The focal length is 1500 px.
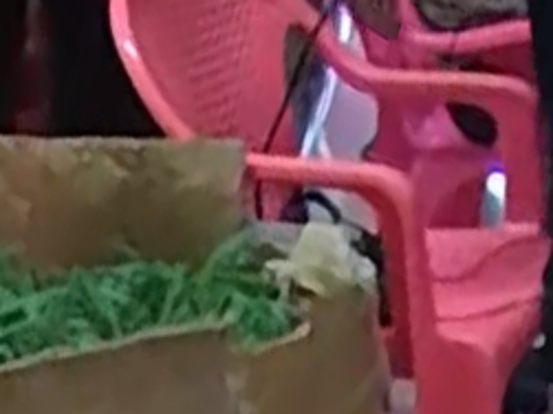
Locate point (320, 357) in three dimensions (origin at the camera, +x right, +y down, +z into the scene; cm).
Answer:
(3.0, 10.3, 102.1)

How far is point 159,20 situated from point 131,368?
813 mm

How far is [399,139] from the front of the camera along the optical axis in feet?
7.44

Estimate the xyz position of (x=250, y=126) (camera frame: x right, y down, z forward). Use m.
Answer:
(-0.028, -0.085, 1.596)

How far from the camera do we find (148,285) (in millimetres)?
1238

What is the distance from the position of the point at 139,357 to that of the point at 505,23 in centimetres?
100.5

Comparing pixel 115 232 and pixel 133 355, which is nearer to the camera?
pixel 133 355

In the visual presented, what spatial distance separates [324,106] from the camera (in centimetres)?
257.9

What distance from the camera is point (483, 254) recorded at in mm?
1596

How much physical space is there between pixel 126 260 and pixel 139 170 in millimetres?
111

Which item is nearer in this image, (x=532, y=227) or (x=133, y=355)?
(x=133, y=355)

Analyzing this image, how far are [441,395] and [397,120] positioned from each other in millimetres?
891

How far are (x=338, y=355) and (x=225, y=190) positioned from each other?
0.31 metres

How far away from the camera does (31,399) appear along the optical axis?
33.98 inches

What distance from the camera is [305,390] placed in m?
1.01

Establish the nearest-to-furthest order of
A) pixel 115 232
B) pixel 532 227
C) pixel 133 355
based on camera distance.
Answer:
pixel 133 355, pixel 115 232, pixel 532 227

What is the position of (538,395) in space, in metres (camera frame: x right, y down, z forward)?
(0.337, 0.242, 1.921)

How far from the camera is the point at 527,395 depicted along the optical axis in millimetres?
1937

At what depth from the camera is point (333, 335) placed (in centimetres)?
102.8

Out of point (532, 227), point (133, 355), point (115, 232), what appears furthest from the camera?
point (532, 227)

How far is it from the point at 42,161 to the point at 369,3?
1.135ft

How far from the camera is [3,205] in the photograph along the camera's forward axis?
1.51 meters
